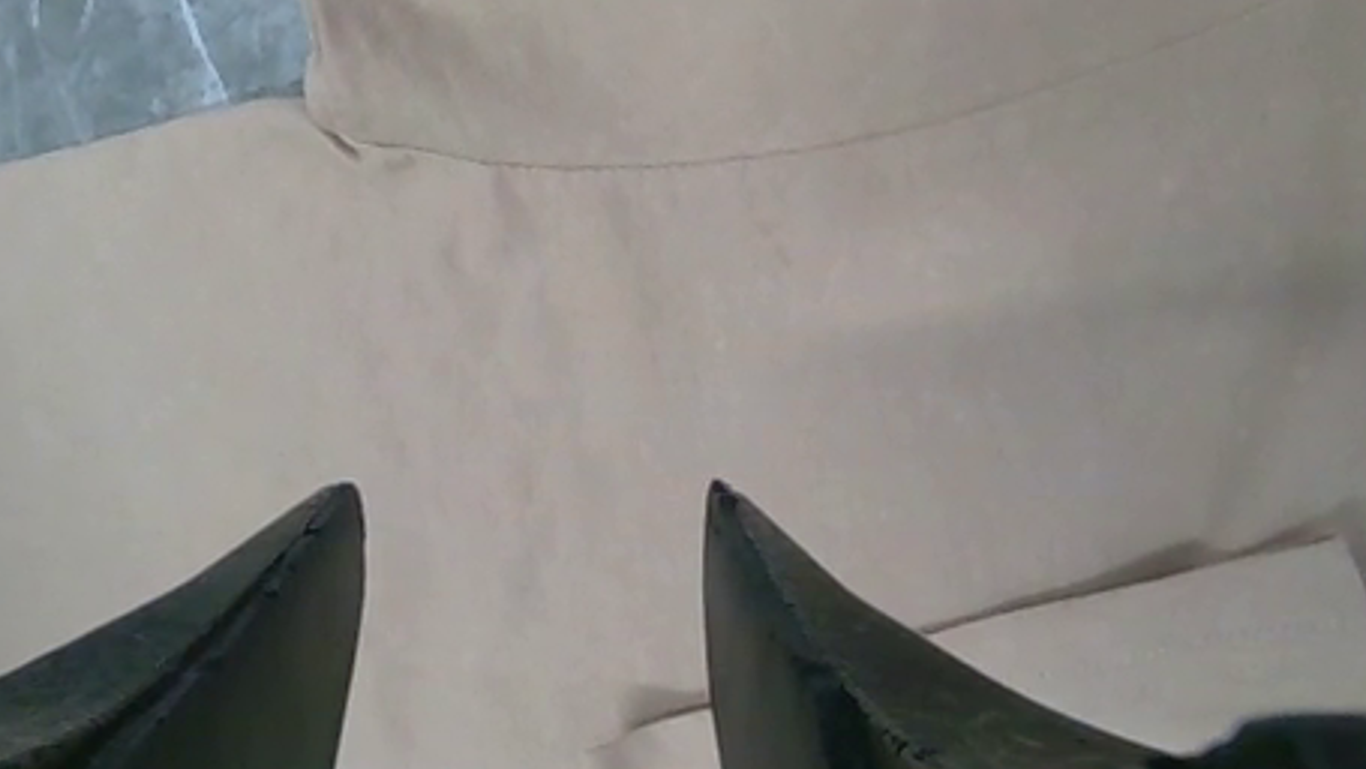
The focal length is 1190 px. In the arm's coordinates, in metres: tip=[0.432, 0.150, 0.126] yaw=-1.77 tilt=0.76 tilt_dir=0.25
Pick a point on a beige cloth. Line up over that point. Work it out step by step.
Beige cloth: at (1151, 307)
Where the gripper would land: (754, 358)
Offset right in the image ≈ 0.075 m
Offset up in the image ≈ 0.015 m
Image right, in the arm's axes = (cos(yaw), sin(yaw)) = (cos(-1.77), sin(-1.77)) = (-0.198, -0.980)
Image up, in the arm's axes = (-sin(yaw), cos(yaw)) = (0.980, -0.198)
Move = offset right * image right + offset up * image up = 0.075 * (-0.198, -0.980) + 0.015 * (0.980, -0.198) = (0.000, -0.076) m
New position = tip + move = (0.432, 0.150) + (0.000, -0.076) = (0.432, 0.074) m
Length of the move = sqrt(0.000^2 + (-0.076)^2) = 0.076 m
Lined up already (within 0.02 m)? 0.076 >= 0.02, so no
